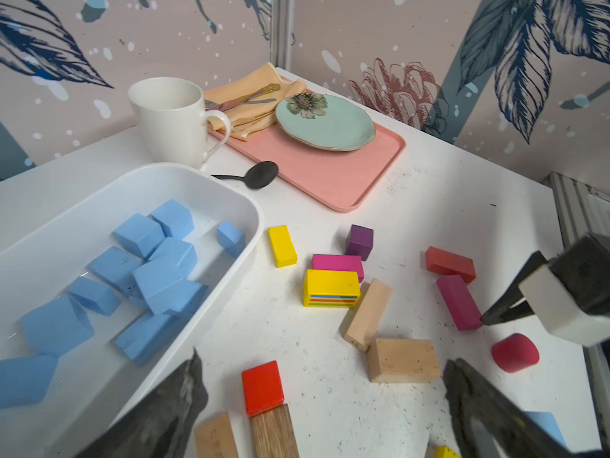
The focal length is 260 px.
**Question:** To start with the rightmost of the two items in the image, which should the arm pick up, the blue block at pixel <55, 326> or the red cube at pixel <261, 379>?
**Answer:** the red cube

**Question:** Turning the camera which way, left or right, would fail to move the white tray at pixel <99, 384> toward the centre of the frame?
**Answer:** right

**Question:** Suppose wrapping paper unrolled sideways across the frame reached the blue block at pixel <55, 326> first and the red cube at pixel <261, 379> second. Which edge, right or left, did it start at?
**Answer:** left

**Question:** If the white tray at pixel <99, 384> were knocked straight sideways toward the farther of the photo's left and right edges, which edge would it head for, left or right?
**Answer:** right

